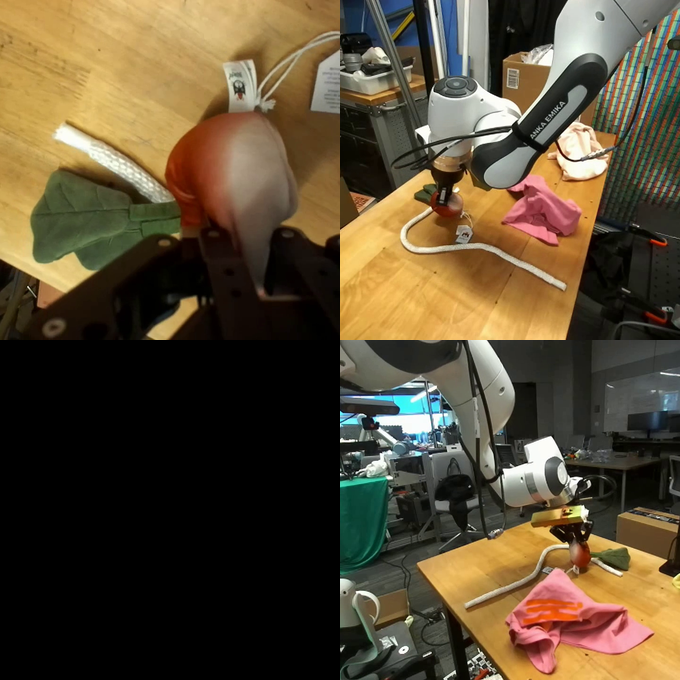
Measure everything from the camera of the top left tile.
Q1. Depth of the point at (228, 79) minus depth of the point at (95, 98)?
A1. -3.3 centimetres

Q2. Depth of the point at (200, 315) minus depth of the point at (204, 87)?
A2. -10.3 centimetres

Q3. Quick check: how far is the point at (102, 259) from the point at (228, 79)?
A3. 14.0 centimetres

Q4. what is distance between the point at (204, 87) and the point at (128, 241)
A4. 10.6 centimetres

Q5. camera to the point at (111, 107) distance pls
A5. 21.5 centimetres

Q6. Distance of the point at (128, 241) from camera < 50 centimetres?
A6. yes

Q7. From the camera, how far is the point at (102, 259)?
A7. 23.0 centimetres

